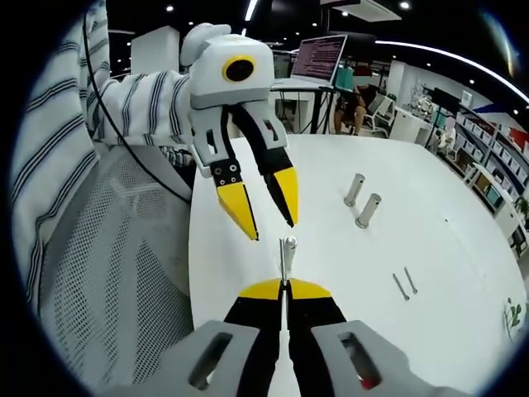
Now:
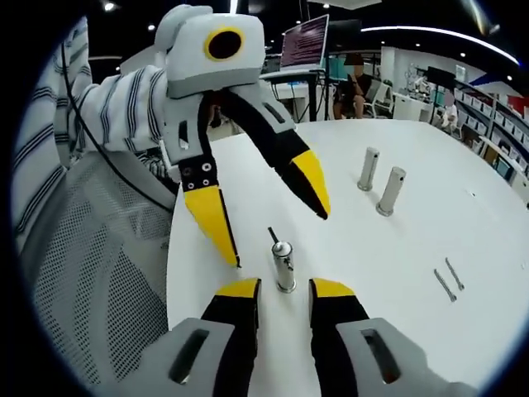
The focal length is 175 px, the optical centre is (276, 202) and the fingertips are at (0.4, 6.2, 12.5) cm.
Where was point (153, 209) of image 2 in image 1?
[173, 199]
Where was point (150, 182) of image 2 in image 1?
[170, 174]
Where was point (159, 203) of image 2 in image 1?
[178, 195]
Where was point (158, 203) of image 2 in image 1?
[177, 194]
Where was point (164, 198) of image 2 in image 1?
[181, 189]
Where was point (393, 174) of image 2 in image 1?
[372, 199]
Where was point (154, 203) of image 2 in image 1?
[174, 194]
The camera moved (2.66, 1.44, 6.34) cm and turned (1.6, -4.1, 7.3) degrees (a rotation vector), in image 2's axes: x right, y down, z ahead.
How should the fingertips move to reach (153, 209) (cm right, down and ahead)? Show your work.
Same point in image 1: (173, 199)
Lens distortion: too large to triangulate
Depth by eye ≈ 21.8 cm
Right of the camera ≈ -18.7 cm
Down from the camera ≈ 1.1 cm
From the fingertips = (right, down, depth) - fingertips = (-18.7, 1.1, 21.8) - (0.4, 6.2, 12.5) = (-19.1, -5.1, 9.3) cm
Between the fingers? no
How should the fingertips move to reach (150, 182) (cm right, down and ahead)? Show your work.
Same point in image 1: (170, 174)
Lens distortion: too large to triangulate
Depth by eye ≈ 22.8 cm
Right of the camera ≈ -20.4 cm
Down from the camera ≈ -3.2 cm
From the fingertips = (right, down, depth) - fingertips = (-20.4, -3.2, 22.8) - (0.4, 6.2, 12.5) = (-20.8, -9.4, 10.3) cm
Between the fingers? no
